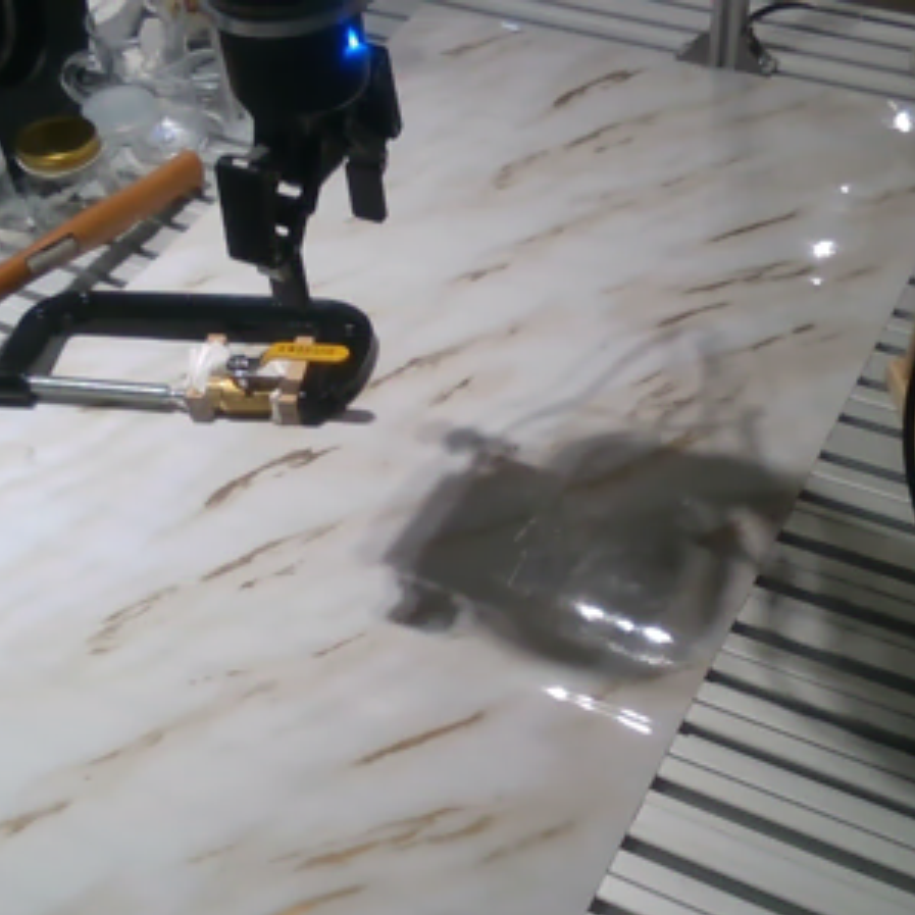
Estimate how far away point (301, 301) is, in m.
0.804
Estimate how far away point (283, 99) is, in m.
0.721
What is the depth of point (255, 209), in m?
0.736
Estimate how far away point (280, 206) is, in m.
0.770
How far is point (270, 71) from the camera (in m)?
0.710
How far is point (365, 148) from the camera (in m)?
0.803
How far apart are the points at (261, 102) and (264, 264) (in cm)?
8.3
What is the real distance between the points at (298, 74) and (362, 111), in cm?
12.7
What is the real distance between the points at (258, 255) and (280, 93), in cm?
8.5
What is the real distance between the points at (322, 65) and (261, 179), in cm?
6.5
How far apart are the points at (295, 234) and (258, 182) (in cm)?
5.1
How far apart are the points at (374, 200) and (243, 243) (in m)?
0.116
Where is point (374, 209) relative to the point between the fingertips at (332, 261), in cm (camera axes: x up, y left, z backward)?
3.5, -2.4, -1.6
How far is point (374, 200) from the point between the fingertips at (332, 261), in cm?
4.7
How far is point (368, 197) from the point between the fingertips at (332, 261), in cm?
4.7
